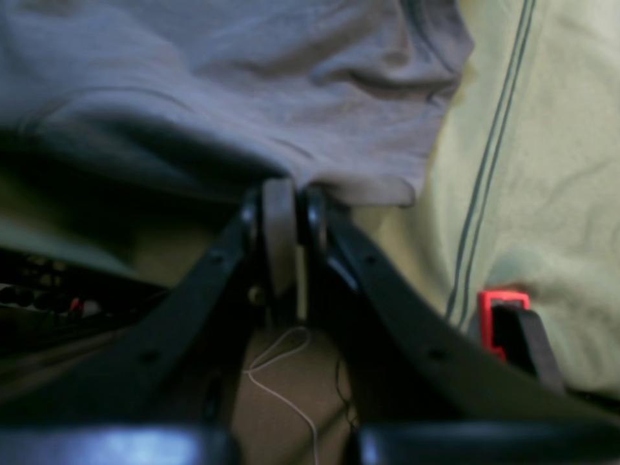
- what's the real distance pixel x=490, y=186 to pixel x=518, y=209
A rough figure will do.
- 1 inch.
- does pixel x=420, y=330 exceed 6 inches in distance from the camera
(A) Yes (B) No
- B
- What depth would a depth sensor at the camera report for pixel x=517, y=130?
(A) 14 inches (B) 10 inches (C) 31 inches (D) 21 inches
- B
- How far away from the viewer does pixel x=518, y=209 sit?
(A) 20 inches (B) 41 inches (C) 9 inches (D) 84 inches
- C
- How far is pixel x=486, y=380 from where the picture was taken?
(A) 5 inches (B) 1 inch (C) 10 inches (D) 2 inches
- D
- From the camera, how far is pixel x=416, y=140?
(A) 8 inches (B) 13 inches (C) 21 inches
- A
